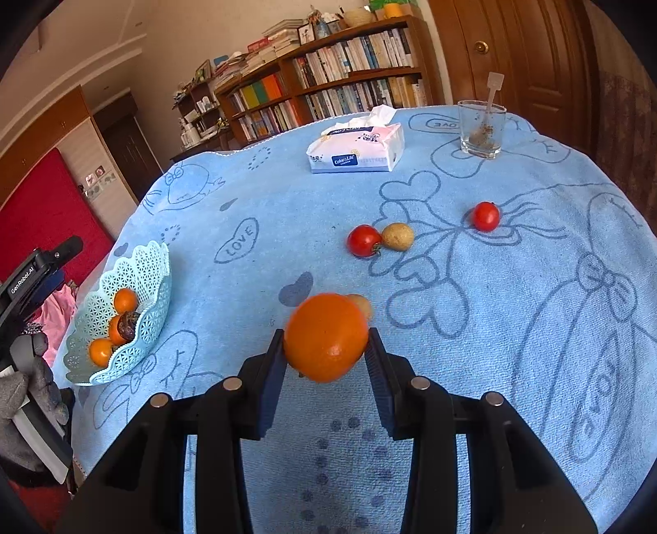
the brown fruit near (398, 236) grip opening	1.1 in
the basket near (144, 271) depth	11.7 in
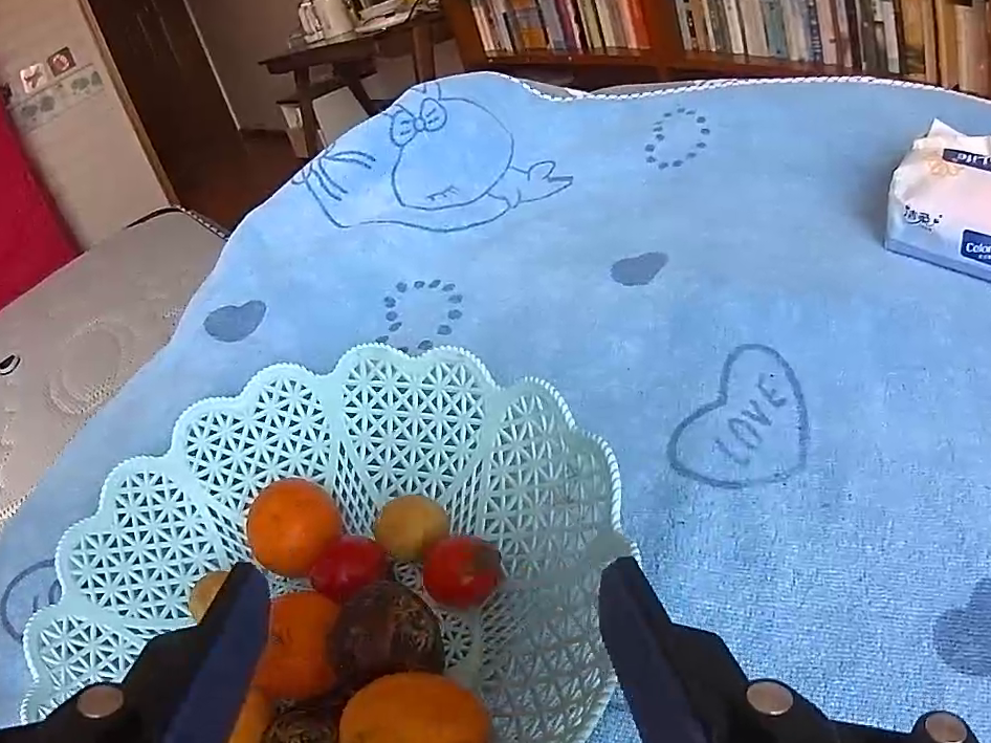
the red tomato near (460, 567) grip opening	1.1 in
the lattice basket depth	10.7 in
